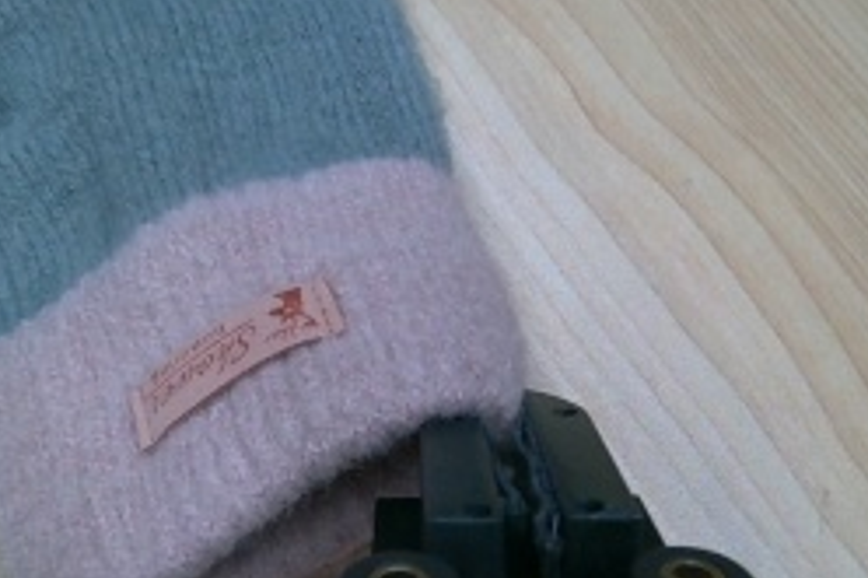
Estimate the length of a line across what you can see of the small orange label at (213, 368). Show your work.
Real size ≈ 3.0 cm
Edges: (134, 417), (334, 295)
Size in pixels = √((334 − 134)² + (417 − 295)²) = 234 px
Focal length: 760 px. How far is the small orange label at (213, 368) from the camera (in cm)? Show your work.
Distance from the camera = focal length × real size / size in pixels = 760 × 3.0 / 234 = 9.7 cm
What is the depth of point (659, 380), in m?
0.158
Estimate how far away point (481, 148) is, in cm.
17.1
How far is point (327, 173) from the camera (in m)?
0.126
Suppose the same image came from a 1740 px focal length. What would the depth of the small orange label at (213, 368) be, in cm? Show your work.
Distance from the camera = focal length × real size / size in pixels = 1740 × 3.0 / 234 = 22.3 cm
